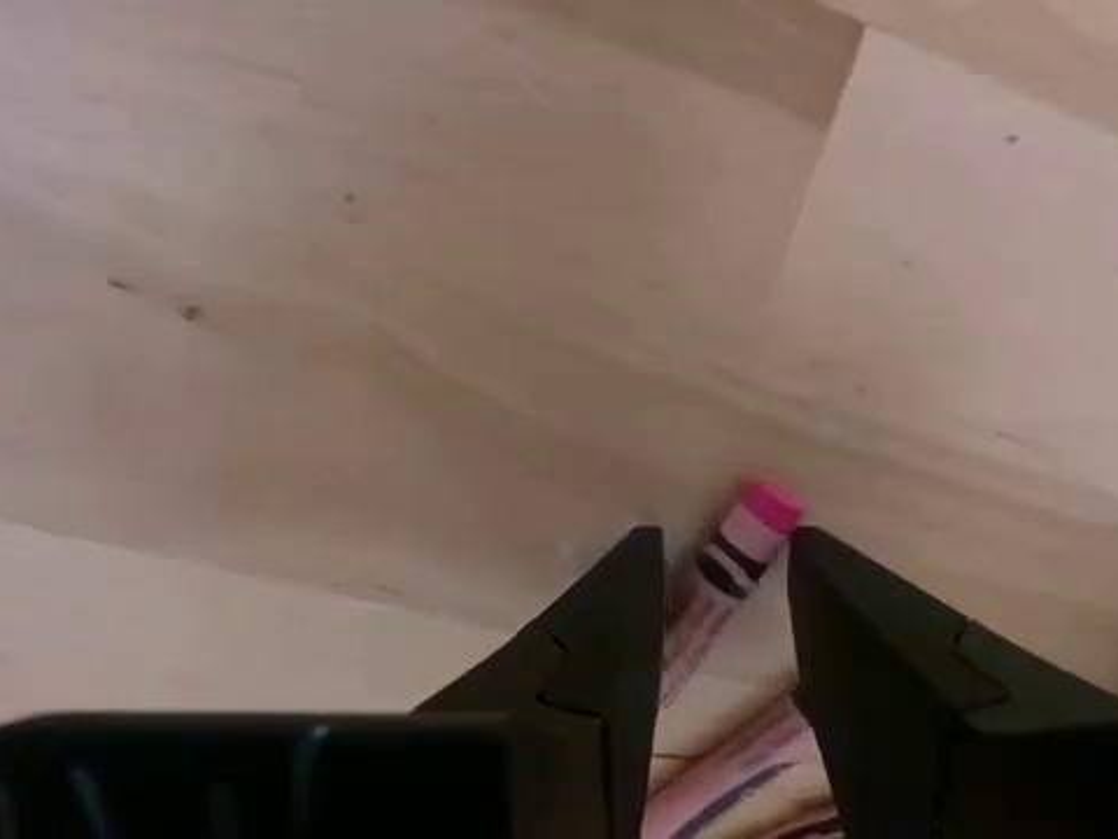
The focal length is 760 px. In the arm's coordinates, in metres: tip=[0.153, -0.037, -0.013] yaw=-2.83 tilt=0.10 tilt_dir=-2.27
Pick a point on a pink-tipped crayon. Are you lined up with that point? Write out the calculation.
Pink-tipped crayon: at (734, 548)
Where the gripper would land: (734, 553)
Gap right in the image ~ -0.001 m
Gap up in the image ~ 0.001 m
Image right, in the arm's axes = (cos(yaw), sin(yaw)) = (cos(-2.83), sin(-2.83)) = (-0.952, -0.307)
Image up, in the arm's axes = (-sin(yaw), cos(yaw)) = (0.307, -0.952)
Move = gap right * image right + gap up * image up = -0.001 * (-0.952, -0.307) + 0.001 * (0.307, -0.952) = (0.001, -0.001) m
Goal = tip + move = (0.153, -0.037) + (0.001, -0.001) = (0.154, -0.038) m
Length of the move = sqrt(0.001**2 + (-0.001)**2) = 0.001 m
Lined up (within 0.02 m)? 0.001 < 0.02, so yes
